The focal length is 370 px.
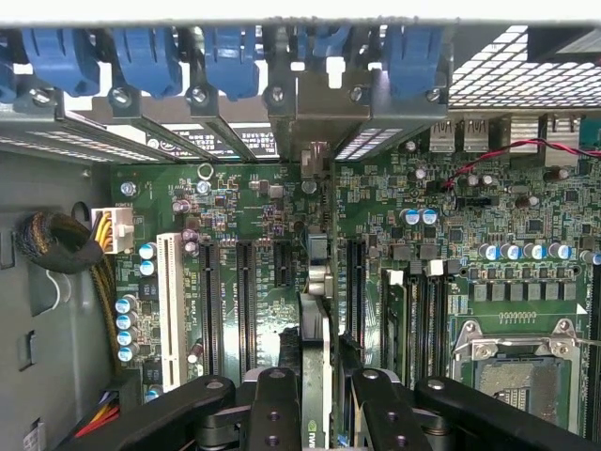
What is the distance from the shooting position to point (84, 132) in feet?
0.373

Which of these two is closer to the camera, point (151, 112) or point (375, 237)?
point (151, 112)

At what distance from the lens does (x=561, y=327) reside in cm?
21.4

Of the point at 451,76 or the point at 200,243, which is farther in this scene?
the point at 200,243

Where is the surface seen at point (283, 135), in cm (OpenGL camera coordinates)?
(-0.6, 3.2, -12.8)

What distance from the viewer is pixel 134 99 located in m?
0.095

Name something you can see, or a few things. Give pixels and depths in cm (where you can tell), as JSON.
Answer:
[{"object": "gpu", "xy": [318, 283]}, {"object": "green motherboard", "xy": [451, 197], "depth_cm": 20.7}, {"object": "processor socket", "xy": [512, 367], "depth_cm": 21.4}]

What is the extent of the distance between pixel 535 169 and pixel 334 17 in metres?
0.198

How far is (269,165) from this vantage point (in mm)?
205

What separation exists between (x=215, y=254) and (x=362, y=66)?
0.140 meters

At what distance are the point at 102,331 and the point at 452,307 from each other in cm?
19.8

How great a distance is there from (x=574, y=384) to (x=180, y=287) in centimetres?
23.6

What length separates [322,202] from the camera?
0.207 m

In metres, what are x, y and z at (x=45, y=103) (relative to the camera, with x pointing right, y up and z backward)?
(-0.066, 0.032, -0.094)

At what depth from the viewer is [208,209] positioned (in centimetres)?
20.6

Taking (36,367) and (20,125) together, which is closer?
(20,125)

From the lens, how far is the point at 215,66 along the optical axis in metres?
0.083

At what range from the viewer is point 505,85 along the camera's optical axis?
0.137 metres
